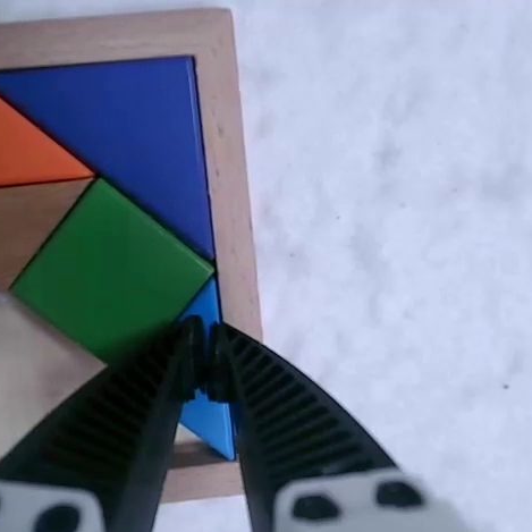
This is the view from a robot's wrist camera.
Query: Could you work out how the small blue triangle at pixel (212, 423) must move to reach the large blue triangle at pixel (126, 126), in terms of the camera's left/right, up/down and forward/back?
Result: left 2.1 cm, then up 7.6 cm, then back 1.2 cm
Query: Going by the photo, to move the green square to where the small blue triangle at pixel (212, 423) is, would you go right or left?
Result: right
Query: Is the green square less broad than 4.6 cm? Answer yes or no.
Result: yes
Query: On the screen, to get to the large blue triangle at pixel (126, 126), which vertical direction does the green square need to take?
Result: up
